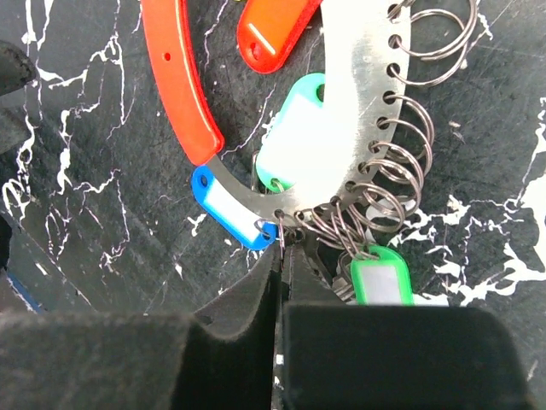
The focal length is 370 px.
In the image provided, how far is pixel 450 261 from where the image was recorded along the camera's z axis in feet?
0.411

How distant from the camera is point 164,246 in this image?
0.205 meters

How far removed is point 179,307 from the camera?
0.707ft

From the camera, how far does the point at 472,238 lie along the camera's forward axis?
119 mm

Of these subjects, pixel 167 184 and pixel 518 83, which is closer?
pixel 518 83

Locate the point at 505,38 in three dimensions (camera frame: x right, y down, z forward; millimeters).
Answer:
(65, -47, 98)

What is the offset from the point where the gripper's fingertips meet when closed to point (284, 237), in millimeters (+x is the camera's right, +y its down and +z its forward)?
(1, -6, 1)

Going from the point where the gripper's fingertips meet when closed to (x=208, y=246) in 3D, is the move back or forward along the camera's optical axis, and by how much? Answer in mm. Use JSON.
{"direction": "forward", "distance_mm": 38}

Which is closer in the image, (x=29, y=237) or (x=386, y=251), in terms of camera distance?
(x=386, y=251)

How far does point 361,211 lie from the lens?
5.33 inches

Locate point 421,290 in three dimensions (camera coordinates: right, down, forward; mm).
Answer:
(56, 32, 134)

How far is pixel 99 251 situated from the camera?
240 mm

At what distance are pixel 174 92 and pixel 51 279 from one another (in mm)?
220

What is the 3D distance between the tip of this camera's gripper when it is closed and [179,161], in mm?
69

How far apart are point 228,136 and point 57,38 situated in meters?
0.113

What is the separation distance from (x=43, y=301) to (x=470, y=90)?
0.339m

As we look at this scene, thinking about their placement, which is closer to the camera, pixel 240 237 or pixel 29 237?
pixel 240 237

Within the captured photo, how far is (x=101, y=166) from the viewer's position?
0.694 ft

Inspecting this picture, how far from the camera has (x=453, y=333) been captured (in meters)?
0.031

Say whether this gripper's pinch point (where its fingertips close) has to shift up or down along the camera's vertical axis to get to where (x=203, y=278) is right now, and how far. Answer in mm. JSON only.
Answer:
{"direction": "down", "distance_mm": 19}

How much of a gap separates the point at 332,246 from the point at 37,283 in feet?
0.896

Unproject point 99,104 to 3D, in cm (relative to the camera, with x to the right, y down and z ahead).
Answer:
(-8.8, -5.1, 19.6)

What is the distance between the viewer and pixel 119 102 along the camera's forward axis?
18.8cm

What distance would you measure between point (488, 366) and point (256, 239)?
0.135m

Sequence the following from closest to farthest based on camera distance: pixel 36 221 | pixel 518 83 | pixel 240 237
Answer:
pixel 518 83
pixel 240 237
pixel 36 221

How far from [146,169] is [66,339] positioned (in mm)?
169

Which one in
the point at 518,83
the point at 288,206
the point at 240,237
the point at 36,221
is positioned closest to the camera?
the point at 518,83
